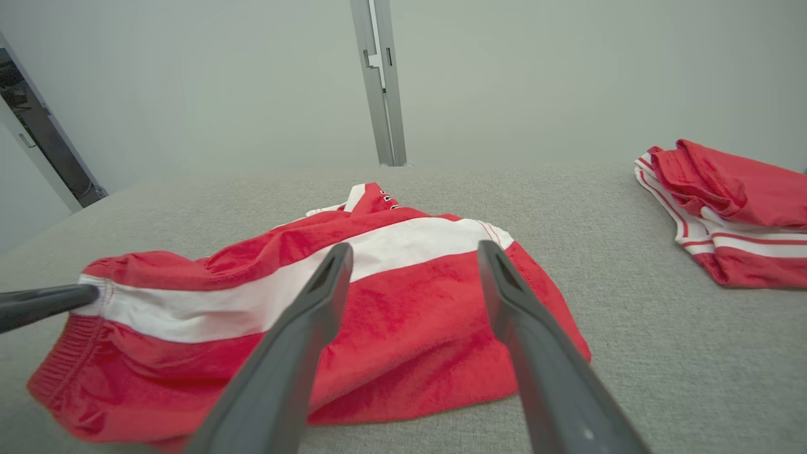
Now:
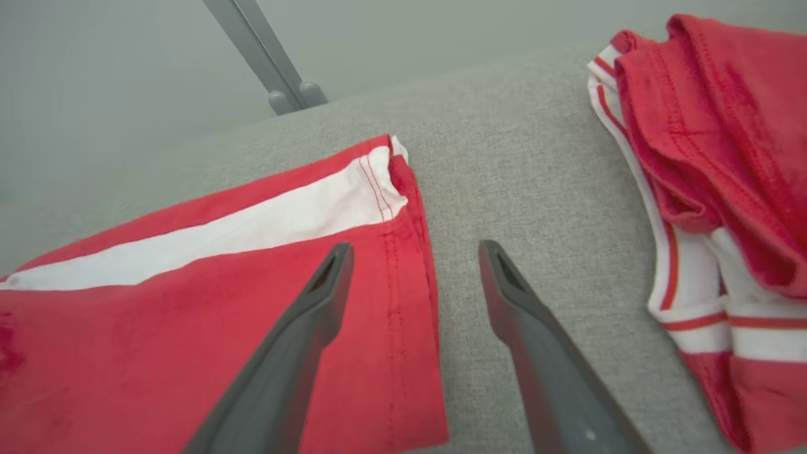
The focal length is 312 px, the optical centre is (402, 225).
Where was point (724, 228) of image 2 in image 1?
[705, 206]
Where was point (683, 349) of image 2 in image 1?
[694, 253]
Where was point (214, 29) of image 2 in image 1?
[364, 113]
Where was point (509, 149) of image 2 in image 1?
[594, 189]
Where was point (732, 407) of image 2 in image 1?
[717, 270]
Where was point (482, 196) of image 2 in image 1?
[583, 202]
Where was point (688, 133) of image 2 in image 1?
[687, 182]
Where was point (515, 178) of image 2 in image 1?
[600, 198]
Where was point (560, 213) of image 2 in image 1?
[626, 212]
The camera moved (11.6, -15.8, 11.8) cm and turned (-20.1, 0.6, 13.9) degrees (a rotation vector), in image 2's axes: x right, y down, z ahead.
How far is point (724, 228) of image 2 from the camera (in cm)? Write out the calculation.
In image 1: (705, 206)
Lens distortion: too large to triangulate
Estimated depth ≈ 10.1 cm
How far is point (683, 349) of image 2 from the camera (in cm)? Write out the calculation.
In image 1: (694, 253)
Lens distortion: too large to triangulate
Estimated depth ≈ 10.5 cm
